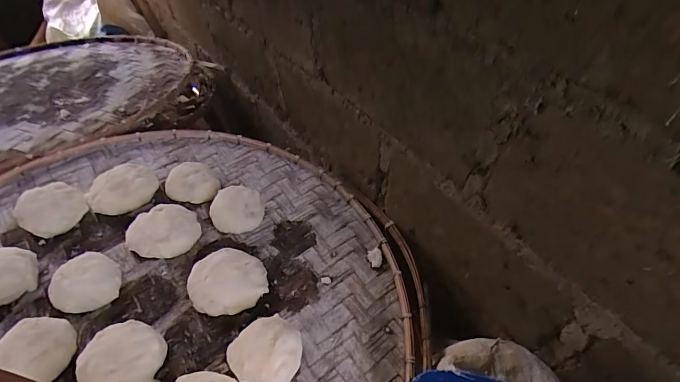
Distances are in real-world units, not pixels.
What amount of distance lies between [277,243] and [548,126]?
1.388 feet

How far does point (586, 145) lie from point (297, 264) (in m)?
0.41

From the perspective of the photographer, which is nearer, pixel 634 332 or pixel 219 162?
pixel 634 332

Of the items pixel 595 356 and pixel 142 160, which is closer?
pixel 595 356

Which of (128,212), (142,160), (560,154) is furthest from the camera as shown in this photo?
(142,160)

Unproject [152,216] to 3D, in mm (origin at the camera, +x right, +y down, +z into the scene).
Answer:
(-287, 39, 566)

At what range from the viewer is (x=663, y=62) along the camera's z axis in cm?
23.8

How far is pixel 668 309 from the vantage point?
1.015 ft

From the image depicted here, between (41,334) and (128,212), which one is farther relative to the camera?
(128,212)

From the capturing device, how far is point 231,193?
60.9 cm

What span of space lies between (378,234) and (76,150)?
0.55 m

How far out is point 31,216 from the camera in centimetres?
54.3

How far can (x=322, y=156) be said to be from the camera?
2.452 feet

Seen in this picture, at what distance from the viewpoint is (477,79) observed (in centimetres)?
35.5

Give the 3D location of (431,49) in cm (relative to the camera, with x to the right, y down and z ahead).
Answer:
(9.5, -14.7, 38.4)

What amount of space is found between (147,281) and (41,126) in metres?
0.43

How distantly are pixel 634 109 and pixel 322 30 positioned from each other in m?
0.41

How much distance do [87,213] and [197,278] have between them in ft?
0.81

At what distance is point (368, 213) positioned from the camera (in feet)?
2.11

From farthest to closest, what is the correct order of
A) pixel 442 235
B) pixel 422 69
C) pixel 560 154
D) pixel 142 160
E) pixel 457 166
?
pixel 142 160 → pixel 442 235 → pixel 457 166 → pixel 422 69 → pixel 560 154

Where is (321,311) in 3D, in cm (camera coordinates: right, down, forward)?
(-2.6, 17.1, 52.2)

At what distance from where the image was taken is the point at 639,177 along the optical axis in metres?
0.28

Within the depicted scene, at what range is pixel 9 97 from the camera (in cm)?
76.7
